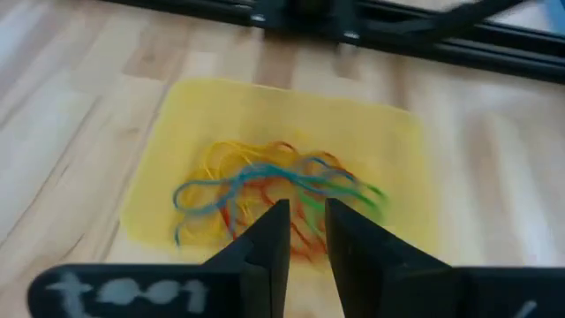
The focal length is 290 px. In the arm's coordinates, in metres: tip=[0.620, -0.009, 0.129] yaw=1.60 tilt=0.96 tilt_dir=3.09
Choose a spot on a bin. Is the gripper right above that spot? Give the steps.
Bin: pixel (212, 115)
Where the gripper would land: (280, 283)
Offset right in the picture ≈ -0.064 m
Offset up in the picture ≈ 0.130 m
Picture right, in the arm's axes = (cos(yaw), sin(yaw)) = (cos(1.60), sin(1.60)) = (-0.029, 1.000)
Picture up, in the arm's axes = (-sin(yaw), cos(yaw)) = (-1.000, -0.029)
Move = offset right × picture right + offset up × picture up = -0.064 × (-0.029, 1.000) + 0.130 × (-1.000, -0.029) = (-0.128, -0.068) m
Goal = tip + move = (0.620, -0.009) + (-0.128, -0.068) = (0.492, -0.077) m
Length of the move = √((-0.128)² + (-0.068)²) = 0.145 m
Lined up (within 0.02 m)? 0.145 ≥ 0.02, so no
